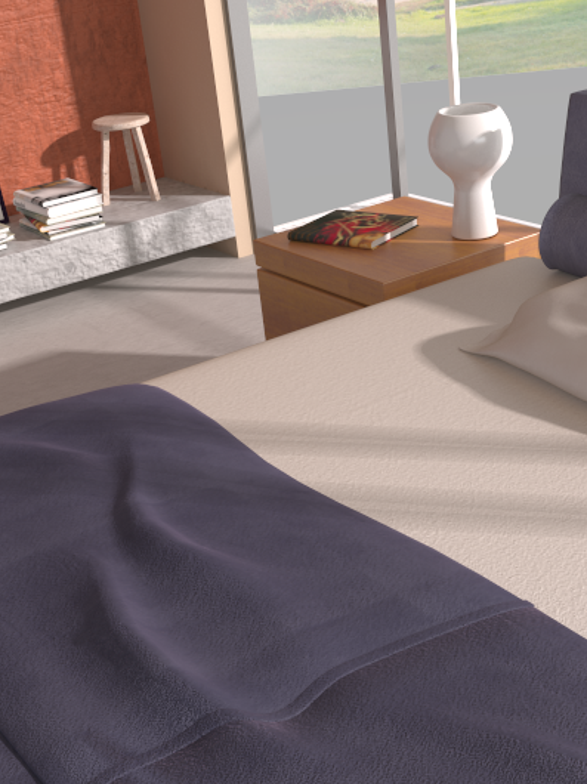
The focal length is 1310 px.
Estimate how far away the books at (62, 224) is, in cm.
529.9
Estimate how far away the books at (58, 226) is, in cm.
532.9
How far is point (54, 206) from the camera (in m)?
5.27
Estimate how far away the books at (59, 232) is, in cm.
533.2
